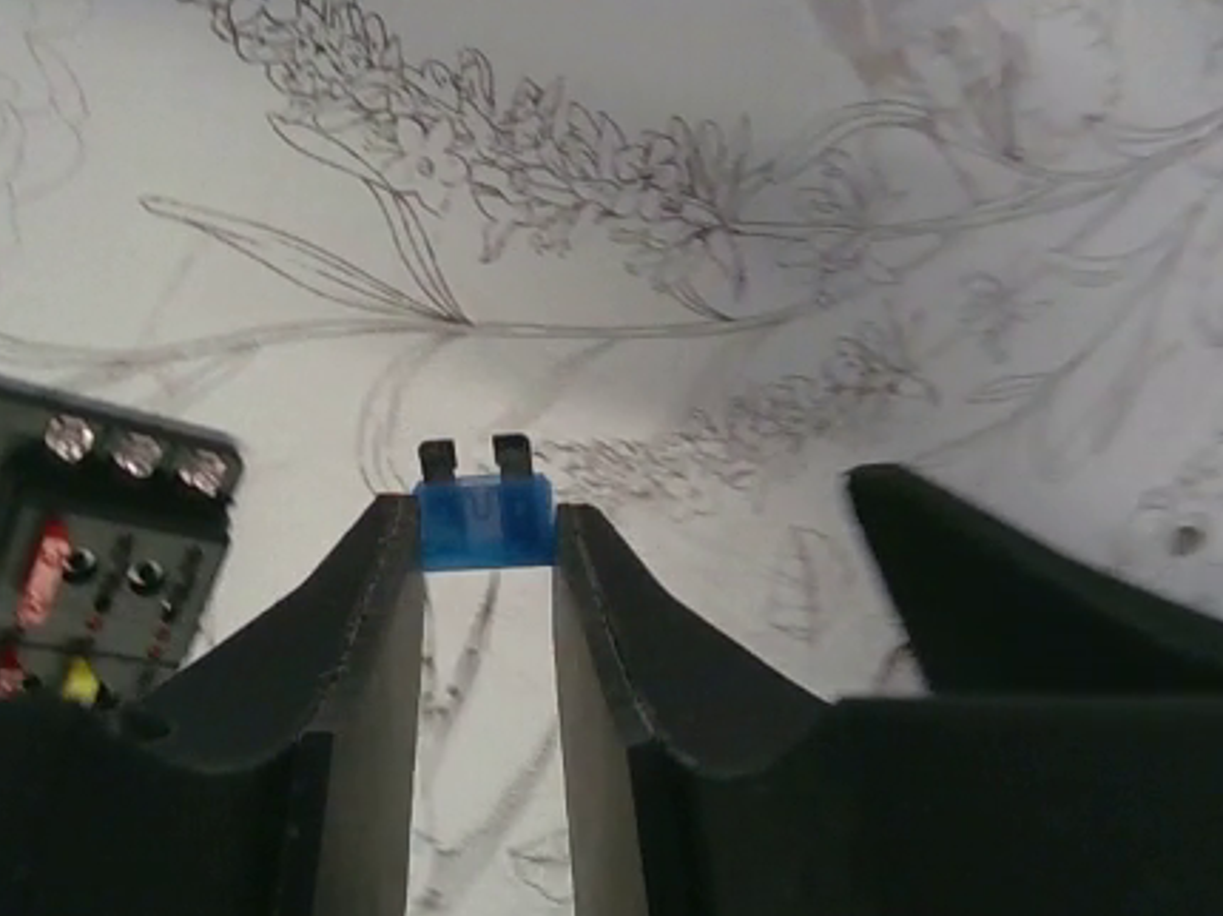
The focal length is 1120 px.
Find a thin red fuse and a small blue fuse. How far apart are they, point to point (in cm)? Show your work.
Thin red fuse: pixel (41, 581), depth: about 22.3 cm
Small blue fuse: pixel (490, 519), depth: about 15.1 cm
Difference across the image: about 9.4 cm
Depth difference = 22.3 - 15.1 = 7.2 cm
Straight-line distance = sqrt(difference across the image^2 + depth difference^2) = sqrt(9.4^2 + 7.2^2) = 11.8 cm
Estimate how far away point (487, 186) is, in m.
0.269
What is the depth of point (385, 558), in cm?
11.6
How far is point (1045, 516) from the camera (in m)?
0.414
